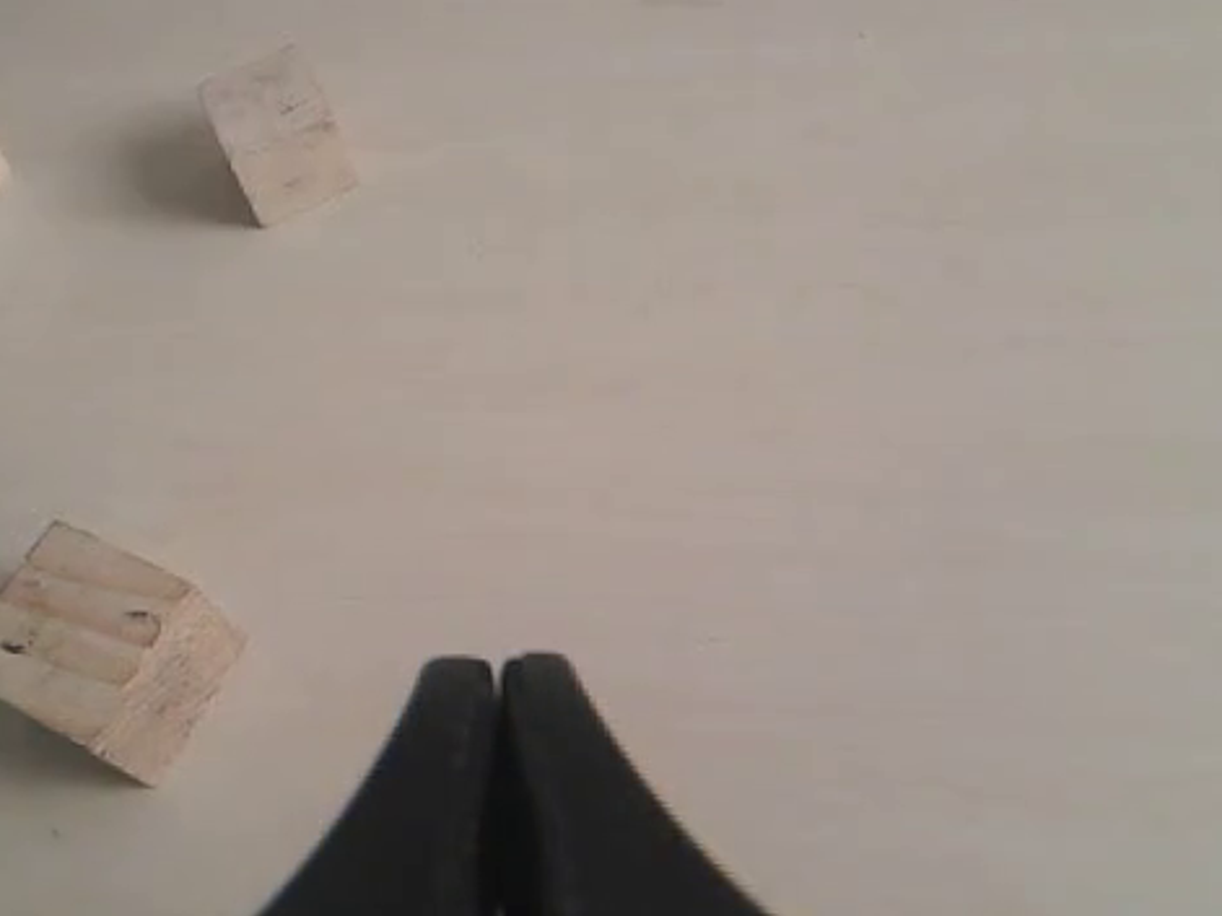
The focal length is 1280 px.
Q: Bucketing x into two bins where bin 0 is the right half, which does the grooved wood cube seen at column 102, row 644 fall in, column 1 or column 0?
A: column 1
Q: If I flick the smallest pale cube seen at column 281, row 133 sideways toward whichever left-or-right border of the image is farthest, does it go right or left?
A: right
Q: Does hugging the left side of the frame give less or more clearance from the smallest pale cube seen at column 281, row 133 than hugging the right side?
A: less
